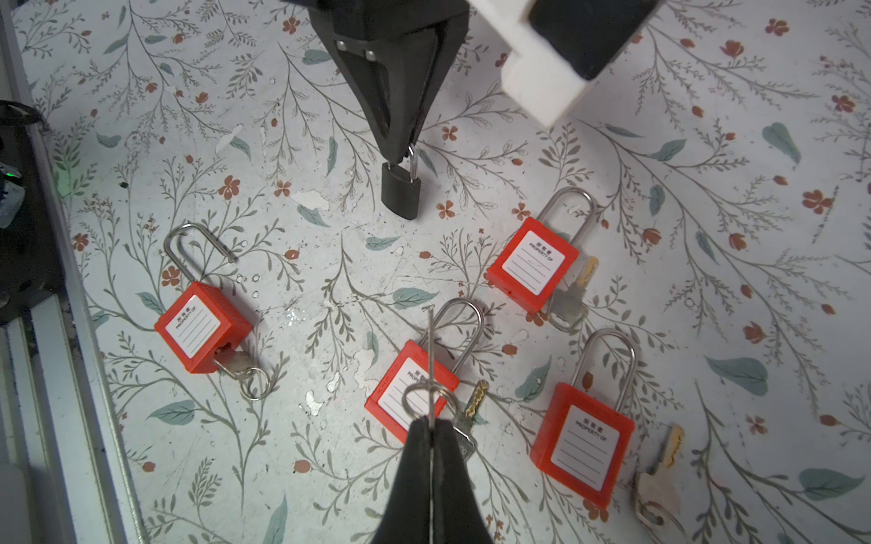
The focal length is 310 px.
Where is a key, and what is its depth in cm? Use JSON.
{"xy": [464, 420], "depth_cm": 18.7}
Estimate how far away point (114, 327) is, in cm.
22.8
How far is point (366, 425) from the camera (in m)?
0.19
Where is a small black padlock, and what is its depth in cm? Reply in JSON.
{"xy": [400, 182], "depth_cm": 21.1}
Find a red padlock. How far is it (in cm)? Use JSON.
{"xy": [409, 369], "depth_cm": 18.0}
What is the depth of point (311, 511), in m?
0.18
